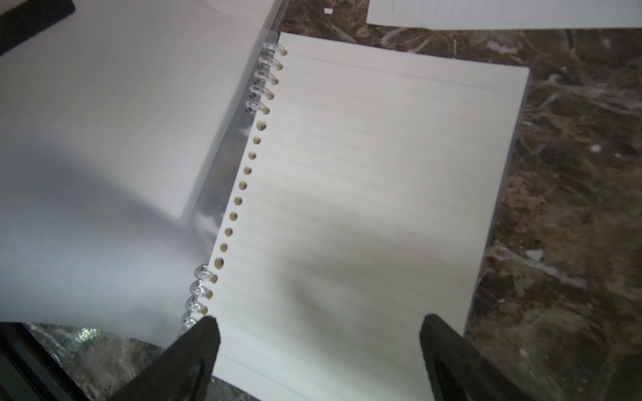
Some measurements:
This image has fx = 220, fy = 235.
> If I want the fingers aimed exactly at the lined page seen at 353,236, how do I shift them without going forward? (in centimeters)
1.8 centimetres to the right and 1.2 centimetres up
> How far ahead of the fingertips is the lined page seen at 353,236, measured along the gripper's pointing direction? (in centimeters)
4.5 centimetres
